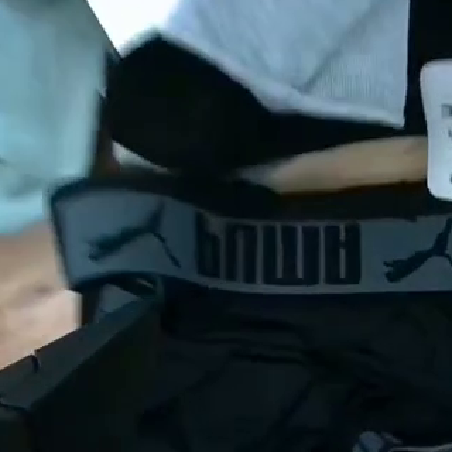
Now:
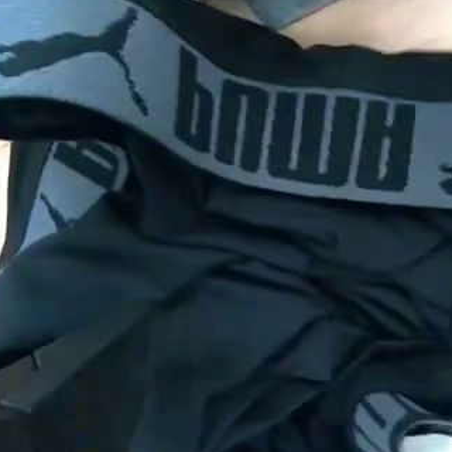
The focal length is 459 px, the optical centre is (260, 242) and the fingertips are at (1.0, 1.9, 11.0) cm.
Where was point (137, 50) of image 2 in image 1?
[168, 225]
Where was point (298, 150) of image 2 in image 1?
[282, 264]
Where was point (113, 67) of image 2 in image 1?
[155, 241]
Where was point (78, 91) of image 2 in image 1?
[136, 262]
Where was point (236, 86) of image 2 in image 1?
[234, 227]
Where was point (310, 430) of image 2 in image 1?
out of view
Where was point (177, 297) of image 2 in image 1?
[208, 378]
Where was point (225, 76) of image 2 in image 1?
[226, 222]
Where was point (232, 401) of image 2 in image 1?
[259, 451]
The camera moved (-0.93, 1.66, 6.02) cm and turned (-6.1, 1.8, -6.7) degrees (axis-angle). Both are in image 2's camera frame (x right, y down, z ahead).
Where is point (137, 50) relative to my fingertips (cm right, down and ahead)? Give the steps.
In image 1: (168, 225)
Lens distortion: small
With the camera's turn undone = (168, 225) rotated by (6.1, -1.8, 6.7) degrees = (157, 164)
Disparity in y = 164 - 50 = 114 px
Pixels from centre = 164 - 242 = -78 px
Depth = (focal length * move down - pixels from centre * move ahead) / disparity = (459 * 1.66 - (-78) * 6.02) / 114 = (761.94 - (-469.56)) / 114 = 1231.5 / 114 = 10.8 cm
Right of the camera = (x - centre x) * depth / focal length = (137 - 260) * 10.8 / 459 = -2.9 cm
Down from the camera = (y - centre y) * depth / focal length = (50 - 242) * 10.8 / 459 = -4.5 cm
Offset = (right, down, depth) - fingertips = (-2.9, -4.5, 10.8) - (1.0, 1.9, 11.0) = (-3.9, -6.4, -0.2) cm
Is that point where the fingertips would close? no
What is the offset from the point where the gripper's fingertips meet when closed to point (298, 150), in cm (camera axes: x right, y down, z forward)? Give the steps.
In image 1: (282, 264)
Lens distortion: small
With the camera's turn undone = (282, 264) rotated by (6.1, -1.8, 6.7) degrees = (268, 217)
Disparity in y = 217 - 150 = 67 px
Pixels from centre = 217 - 242 = -25 px
Depth = (focal length * move down - pixels from centre * move ahead) / disparity = (459 * 1.66 - (-25) * 6.02) / 67 = (761.94 - (-150.5)) / 67 = 912.44 / 67 = 13.6 cm
Right of the camera = (x - centre x) * depth / focal length = (298 - 260) * 13.6 / 459 = 1.1 cm
Down from the camera = (y - centre y) * depth / focal length = (150 - 242) * 13.6 / 459 = -2.7 cm
Offset = (right, down, depth) - fingertips = (1.1, -2.7, 13.6) - (1.0, 1.9, 11.0) = (0.1, -4.6, 2.6) cm
Is that point where the fingertips would close? no
